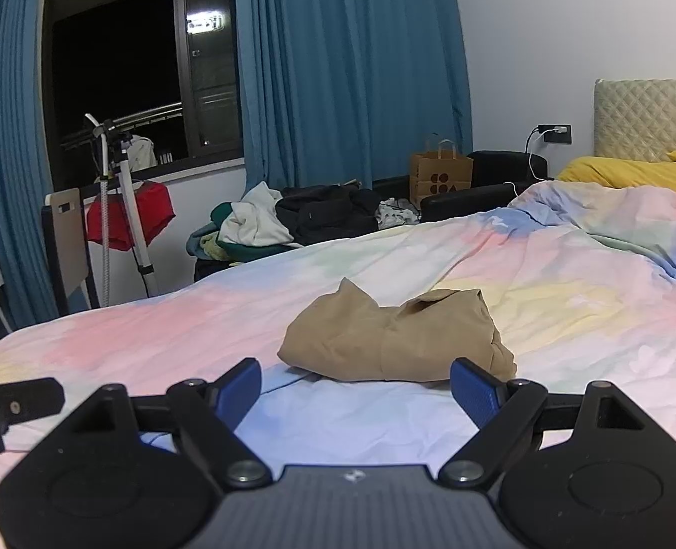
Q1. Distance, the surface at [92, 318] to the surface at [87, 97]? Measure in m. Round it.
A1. 1.87m

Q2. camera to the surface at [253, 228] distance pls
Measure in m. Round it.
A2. 1.39m

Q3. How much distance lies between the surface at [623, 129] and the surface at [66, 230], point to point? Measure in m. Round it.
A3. 2.05m

